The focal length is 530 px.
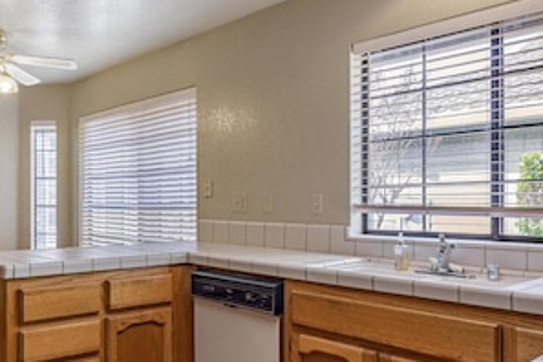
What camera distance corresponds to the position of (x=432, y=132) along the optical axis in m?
2.71

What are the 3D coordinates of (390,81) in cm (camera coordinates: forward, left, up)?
(286, -56, 49)

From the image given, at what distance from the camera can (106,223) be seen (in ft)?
15.6

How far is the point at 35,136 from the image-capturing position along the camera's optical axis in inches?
199

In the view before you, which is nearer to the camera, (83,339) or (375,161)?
(83,339)

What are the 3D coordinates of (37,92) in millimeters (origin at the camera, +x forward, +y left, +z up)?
(5007, 2345, 892)

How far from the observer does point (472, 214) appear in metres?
2.51

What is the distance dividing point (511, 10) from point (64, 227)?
4236mm

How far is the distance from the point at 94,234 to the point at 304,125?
2732mm

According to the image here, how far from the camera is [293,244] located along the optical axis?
123 inches

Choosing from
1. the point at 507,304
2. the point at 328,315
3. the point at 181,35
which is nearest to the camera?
the point at 507,304

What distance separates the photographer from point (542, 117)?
7.91ft

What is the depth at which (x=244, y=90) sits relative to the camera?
3.46 m

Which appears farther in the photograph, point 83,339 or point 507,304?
point 83,339

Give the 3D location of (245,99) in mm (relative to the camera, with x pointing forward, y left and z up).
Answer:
(3447, 188, 515)

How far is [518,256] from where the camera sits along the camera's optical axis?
2396mm

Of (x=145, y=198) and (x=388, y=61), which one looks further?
(x=145, y=198)

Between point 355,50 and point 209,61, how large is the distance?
46.3 inches

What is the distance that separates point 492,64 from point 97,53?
9.42 feet

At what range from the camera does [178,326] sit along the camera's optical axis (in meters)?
2.82

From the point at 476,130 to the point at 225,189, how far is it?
1.58 meters

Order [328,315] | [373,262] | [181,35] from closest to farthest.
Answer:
[328,315] < [373,262] < [181,35]

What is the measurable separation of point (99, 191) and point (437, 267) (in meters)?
3.39
